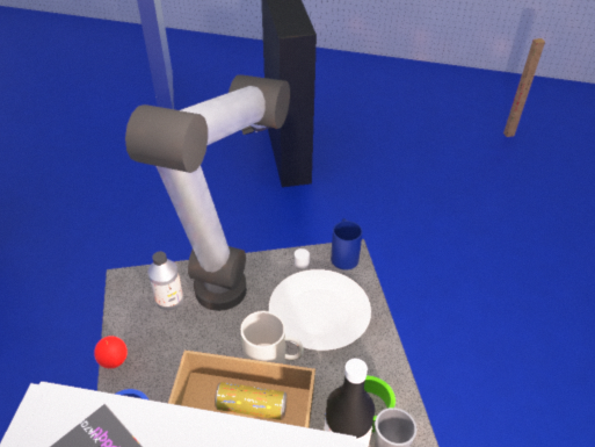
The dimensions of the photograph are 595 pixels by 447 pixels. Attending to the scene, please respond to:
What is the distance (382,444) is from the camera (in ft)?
3.25

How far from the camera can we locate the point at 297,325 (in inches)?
49.73

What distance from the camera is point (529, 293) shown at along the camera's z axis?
7.486 feet

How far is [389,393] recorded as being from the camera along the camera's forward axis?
110.5 cm

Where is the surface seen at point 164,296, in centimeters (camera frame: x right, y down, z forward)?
(-29.6, 16.3, 125.5)

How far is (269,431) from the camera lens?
428 mm

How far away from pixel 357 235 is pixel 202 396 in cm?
51.6

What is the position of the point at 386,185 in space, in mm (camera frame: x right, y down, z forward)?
(402, -173, 2726)

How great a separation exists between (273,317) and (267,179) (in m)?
1.65

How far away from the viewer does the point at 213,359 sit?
1.12 metres

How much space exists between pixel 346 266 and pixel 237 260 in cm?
28.0

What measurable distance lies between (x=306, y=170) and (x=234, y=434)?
2276 mm

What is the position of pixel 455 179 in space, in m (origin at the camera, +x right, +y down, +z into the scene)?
(0.708, -0.198, 2.754)

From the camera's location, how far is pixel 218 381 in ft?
3.81

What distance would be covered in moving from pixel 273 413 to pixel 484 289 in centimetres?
142.9

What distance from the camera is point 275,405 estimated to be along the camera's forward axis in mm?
1073

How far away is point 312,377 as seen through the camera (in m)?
1.09
